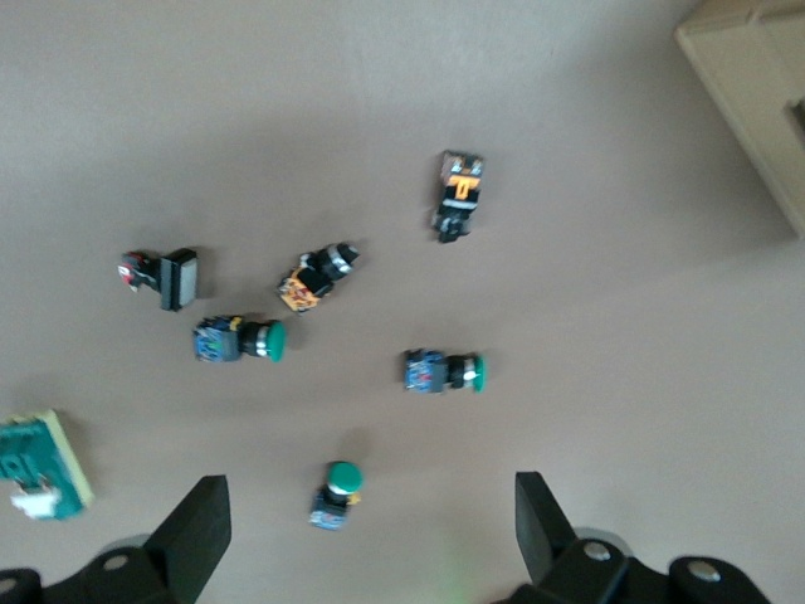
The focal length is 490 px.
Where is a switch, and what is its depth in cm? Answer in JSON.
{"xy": [40, 467], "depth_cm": 47.8}
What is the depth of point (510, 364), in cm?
50.9
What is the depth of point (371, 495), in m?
0.571
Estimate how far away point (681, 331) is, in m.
0.504
